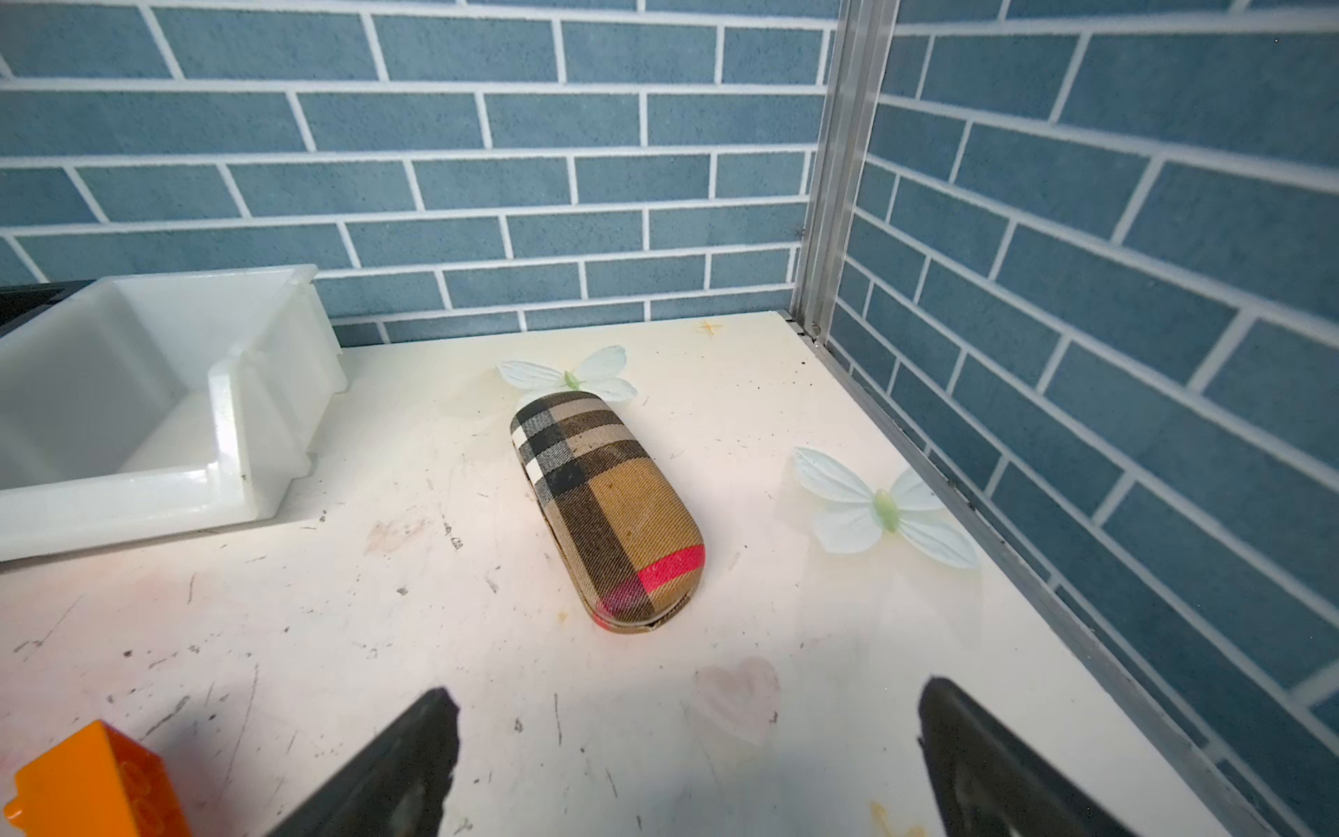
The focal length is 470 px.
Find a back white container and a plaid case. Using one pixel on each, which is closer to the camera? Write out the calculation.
Back white container: pixel (169, 381), depth: about 33.0 cm
Plaid case: pixel (621, 521), depth: about 22.6 cm
Depths: 22.6 < 33.0
Closer to the camera: plaid case
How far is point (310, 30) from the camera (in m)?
0.329
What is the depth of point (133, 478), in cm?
22.7
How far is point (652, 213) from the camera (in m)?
0.428
